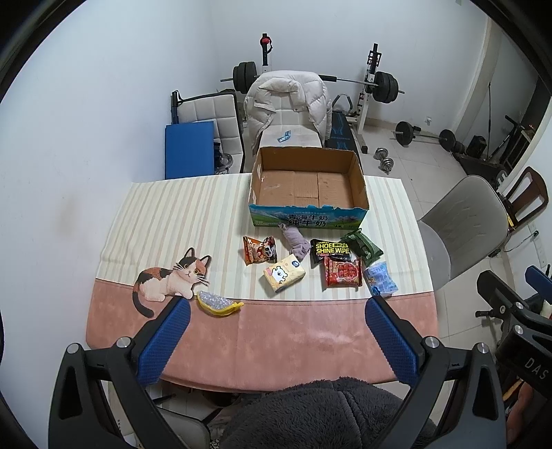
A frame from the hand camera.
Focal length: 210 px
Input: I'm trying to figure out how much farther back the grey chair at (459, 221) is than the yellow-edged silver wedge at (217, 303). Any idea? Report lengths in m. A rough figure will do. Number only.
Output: 0.25
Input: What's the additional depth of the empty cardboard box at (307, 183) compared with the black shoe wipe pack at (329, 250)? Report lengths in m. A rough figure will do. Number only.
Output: 0.13
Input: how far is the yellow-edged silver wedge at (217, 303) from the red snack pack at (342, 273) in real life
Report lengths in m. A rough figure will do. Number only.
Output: 0.34
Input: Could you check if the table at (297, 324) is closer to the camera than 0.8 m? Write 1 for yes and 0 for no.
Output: 1
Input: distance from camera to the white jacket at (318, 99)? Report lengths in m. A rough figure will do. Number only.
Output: 1.19
